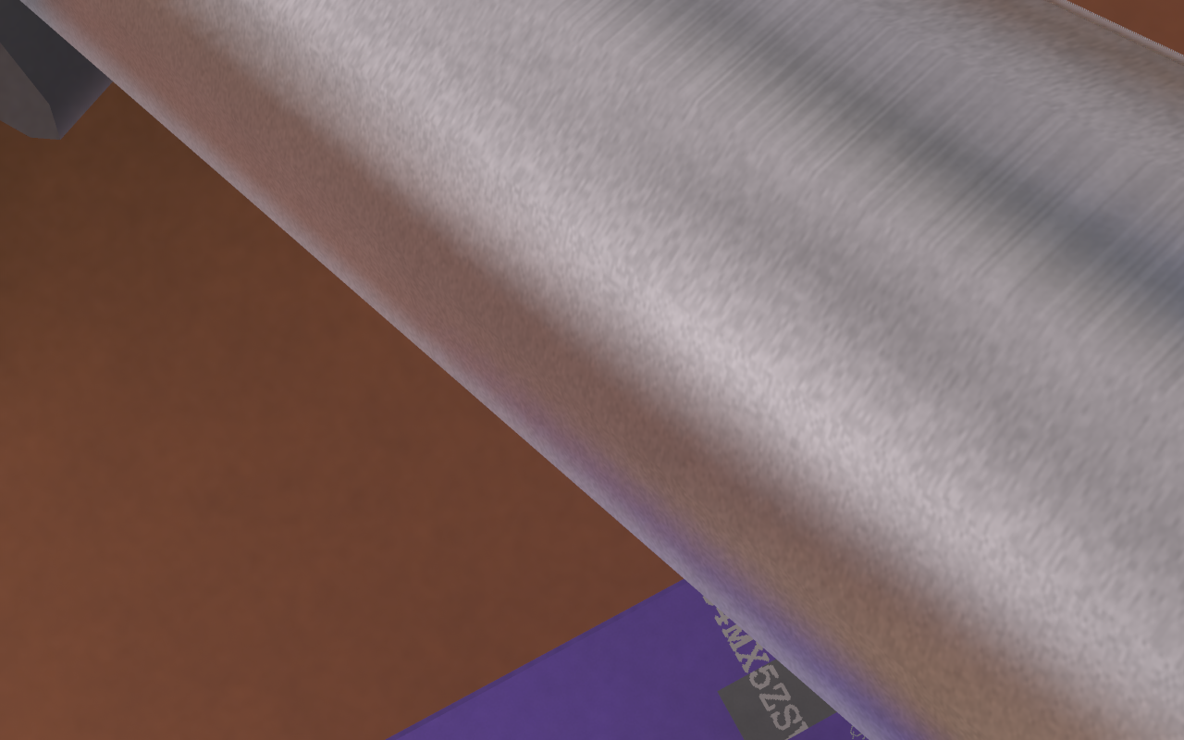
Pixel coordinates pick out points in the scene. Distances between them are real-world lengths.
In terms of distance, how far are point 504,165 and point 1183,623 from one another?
0.096 meters

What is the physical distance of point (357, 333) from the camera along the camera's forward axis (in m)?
1.523

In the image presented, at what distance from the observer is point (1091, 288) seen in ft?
0.554

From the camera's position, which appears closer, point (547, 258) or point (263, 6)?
point (547, 258)

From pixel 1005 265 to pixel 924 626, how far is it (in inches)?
1.38

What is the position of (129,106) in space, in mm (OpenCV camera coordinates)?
(-395, -225, 1583)

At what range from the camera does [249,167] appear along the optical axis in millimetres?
269

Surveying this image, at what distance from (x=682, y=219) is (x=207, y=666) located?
1304 millimetres

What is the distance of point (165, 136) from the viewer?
157.5cm

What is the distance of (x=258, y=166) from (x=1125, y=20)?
4.812 feet

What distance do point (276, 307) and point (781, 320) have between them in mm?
1372

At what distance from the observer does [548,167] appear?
21.1cm

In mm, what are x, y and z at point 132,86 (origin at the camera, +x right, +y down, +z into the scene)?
(-74, -46, 299)

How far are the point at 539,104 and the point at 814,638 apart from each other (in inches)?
2.72

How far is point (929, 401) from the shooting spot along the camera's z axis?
17.4cm

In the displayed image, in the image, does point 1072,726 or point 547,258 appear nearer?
point 1072,726

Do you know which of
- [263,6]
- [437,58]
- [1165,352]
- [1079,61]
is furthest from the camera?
[263,6]

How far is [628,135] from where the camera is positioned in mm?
205

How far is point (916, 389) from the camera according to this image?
175 millimetres

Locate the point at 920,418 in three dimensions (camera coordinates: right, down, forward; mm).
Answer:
(31, 5, 174)

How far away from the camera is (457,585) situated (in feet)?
4.791

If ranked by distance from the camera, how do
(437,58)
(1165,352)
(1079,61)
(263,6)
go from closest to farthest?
1. (1165,352)
2. (1079,61)
3. (437,58)
4. (263,6)
